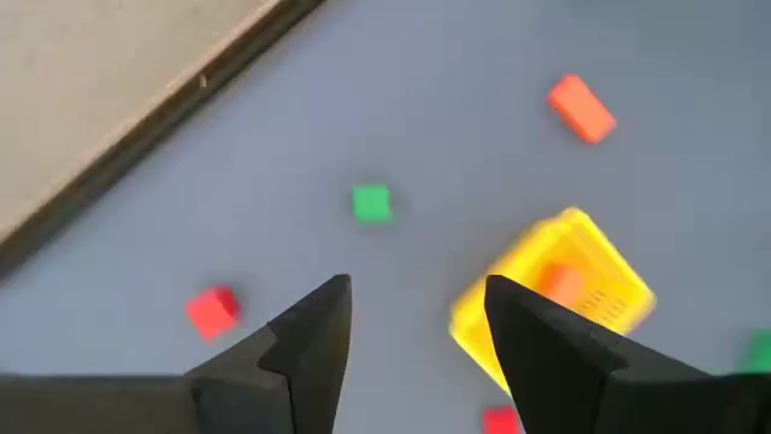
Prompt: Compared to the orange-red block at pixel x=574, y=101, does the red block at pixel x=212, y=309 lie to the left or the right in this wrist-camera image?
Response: left

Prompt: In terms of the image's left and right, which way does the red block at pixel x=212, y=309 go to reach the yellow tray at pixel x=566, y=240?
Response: right

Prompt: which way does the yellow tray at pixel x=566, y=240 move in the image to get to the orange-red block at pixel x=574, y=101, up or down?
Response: up

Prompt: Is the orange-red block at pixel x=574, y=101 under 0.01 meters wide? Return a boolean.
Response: false

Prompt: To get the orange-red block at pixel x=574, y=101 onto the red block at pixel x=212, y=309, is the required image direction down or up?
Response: down

